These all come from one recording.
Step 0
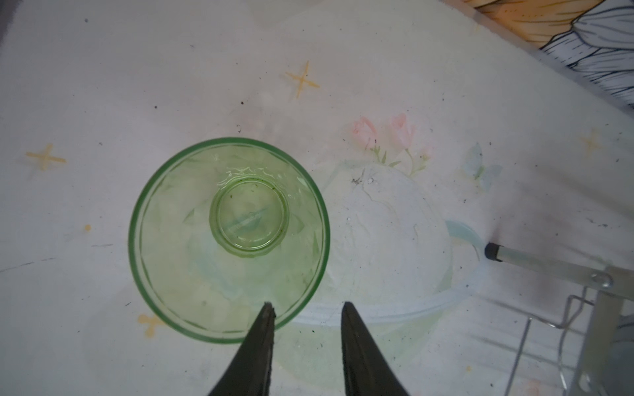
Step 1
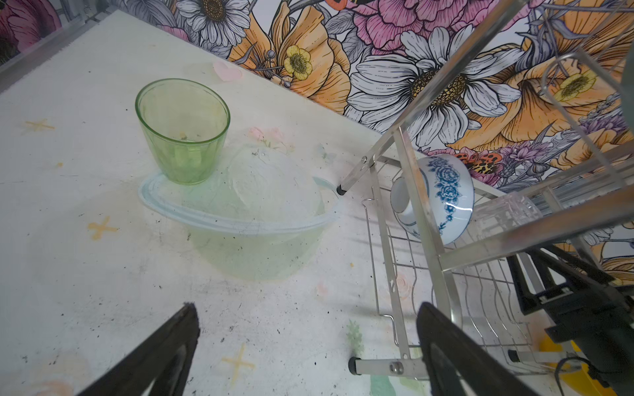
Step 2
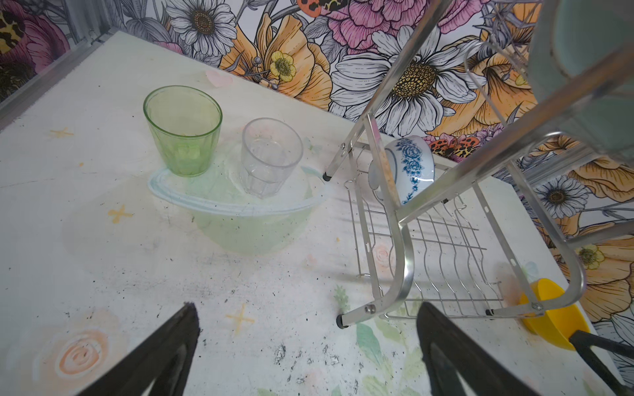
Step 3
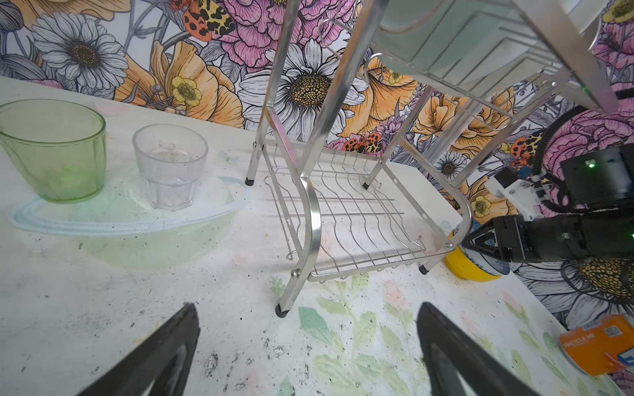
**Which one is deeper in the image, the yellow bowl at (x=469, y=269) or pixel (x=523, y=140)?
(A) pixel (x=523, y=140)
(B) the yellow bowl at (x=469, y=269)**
A

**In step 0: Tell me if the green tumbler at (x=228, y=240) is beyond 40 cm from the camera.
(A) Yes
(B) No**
B

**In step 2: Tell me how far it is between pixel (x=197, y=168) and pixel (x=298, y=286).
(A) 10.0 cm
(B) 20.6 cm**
B

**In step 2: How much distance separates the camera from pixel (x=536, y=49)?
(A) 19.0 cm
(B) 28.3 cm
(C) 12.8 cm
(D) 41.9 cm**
A

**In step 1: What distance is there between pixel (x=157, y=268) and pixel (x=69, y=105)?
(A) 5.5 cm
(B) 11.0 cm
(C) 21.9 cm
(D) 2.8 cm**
C

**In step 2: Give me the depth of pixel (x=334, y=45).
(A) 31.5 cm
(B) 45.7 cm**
B

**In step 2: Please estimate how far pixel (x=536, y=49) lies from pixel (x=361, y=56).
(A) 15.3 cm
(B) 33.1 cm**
B

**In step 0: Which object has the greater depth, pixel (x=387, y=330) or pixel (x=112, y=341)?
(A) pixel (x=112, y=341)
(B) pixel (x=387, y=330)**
B

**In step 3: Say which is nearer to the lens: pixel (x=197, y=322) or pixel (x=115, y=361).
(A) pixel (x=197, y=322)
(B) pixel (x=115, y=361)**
A

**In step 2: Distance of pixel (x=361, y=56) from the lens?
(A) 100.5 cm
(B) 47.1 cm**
B

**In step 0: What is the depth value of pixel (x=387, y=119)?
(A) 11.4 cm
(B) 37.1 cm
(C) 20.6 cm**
C

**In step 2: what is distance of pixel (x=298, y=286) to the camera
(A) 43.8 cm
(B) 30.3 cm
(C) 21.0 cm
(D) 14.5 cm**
B

